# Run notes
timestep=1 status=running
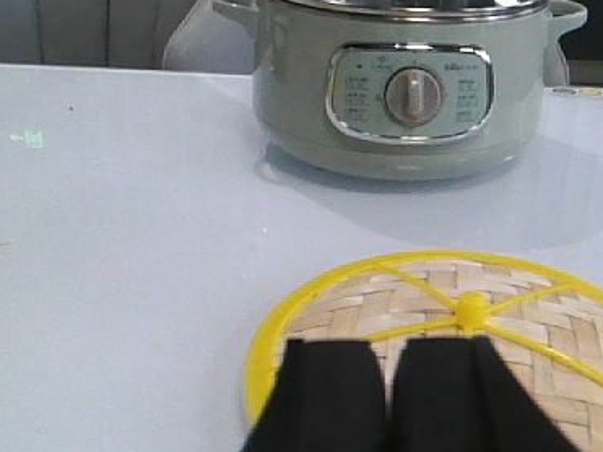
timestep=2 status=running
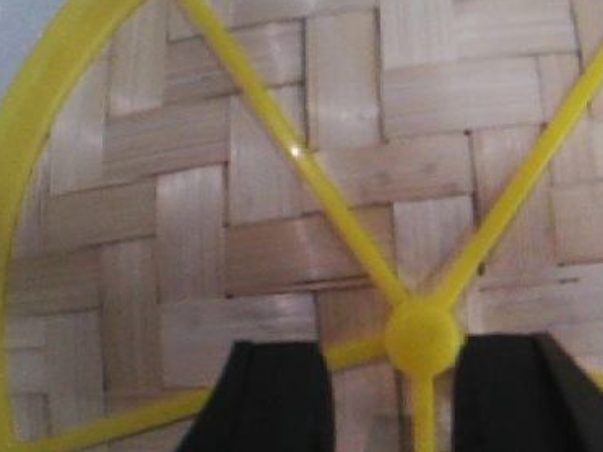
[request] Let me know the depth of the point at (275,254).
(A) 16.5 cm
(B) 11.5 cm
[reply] A
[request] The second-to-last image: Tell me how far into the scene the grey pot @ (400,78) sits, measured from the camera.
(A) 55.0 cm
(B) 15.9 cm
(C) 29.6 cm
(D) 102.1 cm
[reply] A
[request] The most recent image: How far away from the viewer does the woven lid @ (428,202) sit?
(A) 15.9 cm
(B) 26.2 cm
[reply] A
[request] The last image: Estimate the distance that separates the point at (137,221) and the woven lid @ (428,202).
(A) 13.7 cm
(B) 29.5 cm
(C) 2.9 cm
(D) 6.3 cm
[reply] D
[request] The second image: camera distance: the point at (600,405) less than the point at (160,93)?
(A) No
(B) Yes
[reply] B
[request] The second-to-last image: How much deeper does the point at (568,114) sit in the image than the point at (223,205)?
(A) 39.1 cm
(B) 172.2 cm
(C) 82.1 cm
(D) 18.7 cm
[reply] D
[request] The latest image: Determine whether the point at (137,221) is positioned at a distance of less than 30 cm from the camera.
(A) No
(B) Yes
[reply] B
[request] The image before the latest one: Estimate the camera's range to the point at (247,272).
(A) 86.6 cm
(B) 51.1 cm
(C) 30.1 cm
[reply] B
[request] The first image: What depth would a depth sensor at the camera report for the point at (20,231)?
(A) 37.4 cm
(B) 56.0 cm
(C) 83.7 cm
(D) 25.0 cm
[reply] B
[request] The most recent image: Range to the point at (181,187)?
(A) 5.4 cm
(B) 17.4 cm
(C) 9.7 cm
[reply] B
